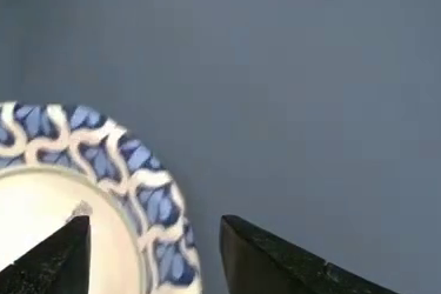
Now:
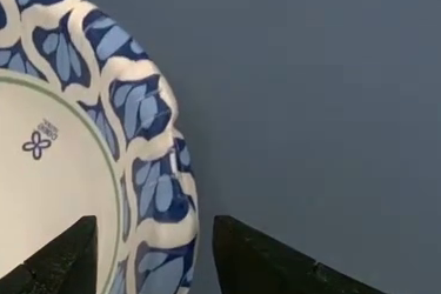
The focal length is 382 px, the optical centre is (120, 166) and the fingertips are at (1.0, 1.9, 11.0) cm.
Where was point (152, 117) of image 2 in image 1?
[168, 212]
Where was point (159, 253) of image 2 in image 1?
out of view
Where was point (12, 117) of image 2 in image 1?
[55, 198]
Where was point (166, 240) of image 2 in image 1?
out of view
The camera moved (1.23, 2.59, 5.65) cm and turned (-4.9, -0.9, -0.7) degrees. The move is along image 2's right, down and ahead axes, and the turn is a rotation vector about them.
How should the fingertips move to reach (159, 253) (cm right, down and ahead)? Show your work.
Same point in image 1: out of view, so can't triangulate
Depth: about 10.8 cm
Right of the camera = (x - centre x) * depth / focal length = (159 - 120) * 10.8 / 382 = 1.1 cm
Down from the camera = (y - centre y) * depth / focal length = (253 - 166) * 10.8 / 382 = 2.5 cm
From the fingertips = (right, down, depth) - fingertips = (1.1, 2.5, 10.8) - (1.0, 1.9, 11.0) = (0.1, 0.6, -0.2) cm
Between the fingers? yes
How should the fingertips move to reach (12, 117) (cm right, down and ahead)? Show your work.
Same point in image 1: (55, 198)
Lens distortion: small
With the camera's turn undone = (55, 198) rotated by (4.9, 0.9, 0.7) degrees = (61, 164)
Parallax in x = 61 - 12 = 49 px
Pixels from centre = 61 - 120 = -59 px
Depth = (focal length * move right - pixels from centre * move ahead) / parallax = (382 * 1.23 - (-59) * 5.65) / 49 = (469.86 - (-333.35)) / 49 = 803.21 / 49 = 16.4 cm
Right of the camera = (x - centre x) * depth / focal length = (12 - 120) * 16.4 / 382 = -4.6 cm
Down from the camera = (y - centre y) * depth / focal length = (117 - 166) * 16.4 / 382 = -2.1 cm
From the fingertips = (right, down, depth) - fingertips = (-4.6, -2.1, 16.4) - (1.0, 1.9, 11.0) = (-5.6, -4.0, 5.4) cm
Between the fingers? no
